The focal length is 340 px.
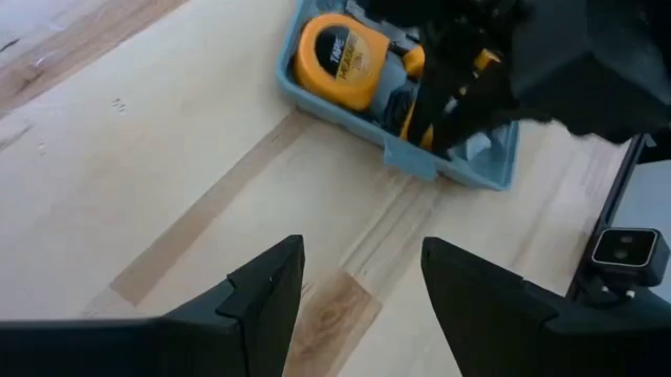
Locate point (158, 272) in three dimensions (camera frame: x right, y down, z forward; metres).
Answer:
(-0.099, 0.045, 0.186)

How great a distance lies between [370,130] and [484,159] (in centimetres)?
11.6

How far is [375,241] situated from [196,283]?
12.0 centimetres

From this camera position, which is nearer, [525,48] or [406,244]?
[525,48]

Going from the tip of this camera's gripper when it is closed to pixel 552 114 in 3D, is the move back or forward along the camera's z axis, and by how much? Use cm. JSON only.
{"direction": "forward", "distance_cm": 3.6}

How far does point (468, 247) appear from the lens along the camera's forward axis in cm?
27.7

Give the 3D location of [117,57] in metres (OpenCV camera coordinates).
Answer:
(-0.126, -0.077, 0.192)

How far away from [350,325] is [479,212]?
0.479 ft

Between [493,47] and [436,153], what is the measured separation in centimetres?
8.0

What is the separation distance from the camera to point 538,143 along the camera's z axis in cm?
33.0

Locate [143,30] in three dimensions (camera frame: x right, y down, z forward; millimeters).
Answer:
(-116, -95, 199)

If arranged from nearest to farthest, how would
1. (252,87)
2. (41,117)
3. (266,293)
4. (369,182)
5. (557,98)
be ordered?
(266,293) < (557,98) < (41,117) < (252,87) < (369,182)

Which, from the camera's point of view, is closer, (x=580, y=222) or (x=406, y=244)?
(x=406, y=244)

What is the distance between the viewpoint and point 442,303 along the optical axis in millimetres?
91

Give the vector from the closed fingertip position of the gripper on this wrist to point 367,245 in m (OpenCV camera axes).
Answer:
(0.010, 0.019, 0.130)

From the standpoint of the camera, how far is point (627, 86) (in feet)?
0.41

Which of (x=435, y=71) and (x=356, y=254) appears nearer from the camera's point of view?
(x=435, y=71)

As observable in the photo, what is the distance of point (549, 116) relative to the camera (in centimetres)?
14.7

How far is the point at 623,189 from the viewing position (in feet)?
1.24

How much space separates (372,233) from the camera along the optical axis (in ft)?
0.80

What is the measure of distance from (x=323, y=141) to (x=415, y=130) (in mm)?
65

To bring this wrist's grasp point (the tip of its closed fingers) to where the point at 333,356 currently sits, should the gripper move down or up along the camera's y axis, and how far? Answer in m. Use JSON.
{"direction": "down", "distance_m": 0.088}

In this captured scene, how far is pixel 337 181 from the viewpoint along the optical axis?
0.776 ft

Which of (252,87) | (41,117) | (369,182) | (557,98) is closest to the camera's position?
(557,98)

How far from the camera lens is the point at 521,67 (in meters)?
0.14

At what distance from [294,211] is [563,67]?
160mm

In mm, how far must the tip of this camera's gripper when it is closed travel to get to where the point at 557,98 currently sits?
102
